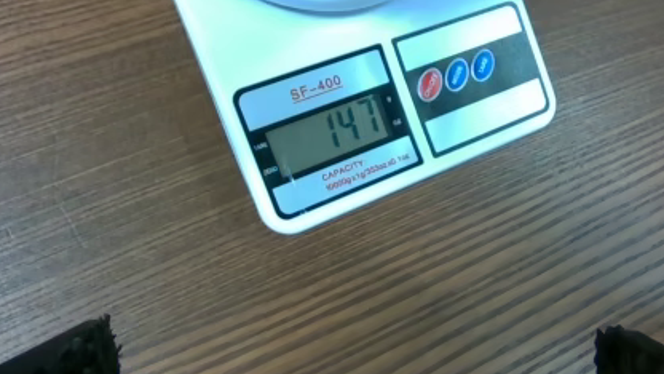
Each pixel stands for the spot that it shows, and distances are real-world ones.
[request] I want to know how far the spot at pixel (181, 309) is from the spot at pixel (304, 50).
[reply] around 0.116 m
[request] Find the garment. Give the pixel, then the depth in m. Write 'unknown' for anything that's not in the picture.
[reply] unknown
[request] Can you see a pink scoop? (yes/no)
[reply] no
[request] Range to the white digital scale @ (217, 47)? Write 'unknown' for anything that's not in the picture.
[reply] around 0.207 m
